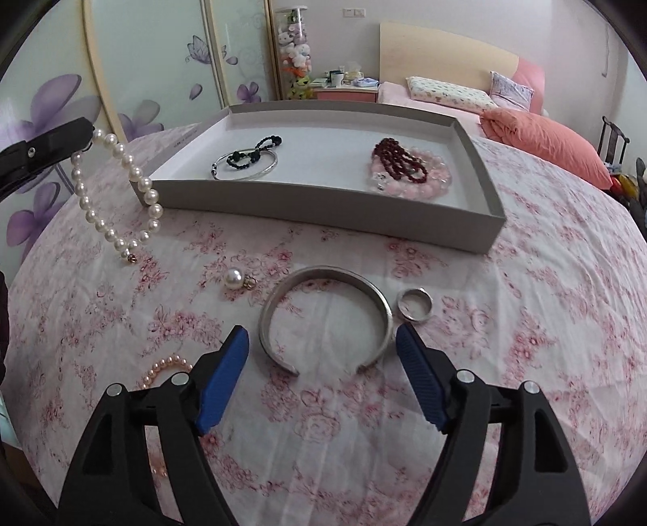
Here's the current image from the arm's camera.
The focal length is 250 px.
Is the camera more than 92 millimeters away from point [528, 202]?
Yes
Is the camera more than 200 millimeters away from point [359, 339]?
No
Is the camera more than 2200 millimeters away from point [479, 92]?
No
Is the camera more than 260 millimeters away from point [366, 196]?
No
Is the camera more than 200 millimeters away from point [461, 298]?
No
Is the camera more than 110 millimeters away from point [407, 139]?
Yes
